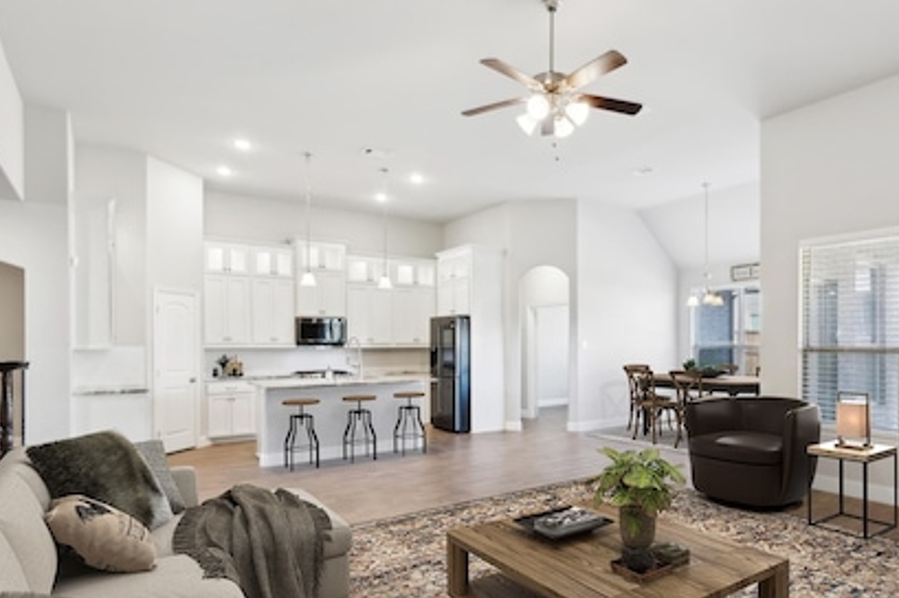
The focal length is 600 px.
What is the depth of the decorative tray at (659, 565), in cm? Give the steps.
Opposite edges: (617, 575), (688, 549)
Actual size ≈ 30.1 cm
Size in the image = √((688 - 617)² + (575 - 549)²) = 76 px
Depth = focal length · actual size / size in the image = 600 · 30.1 / 76 = 237.6 cm
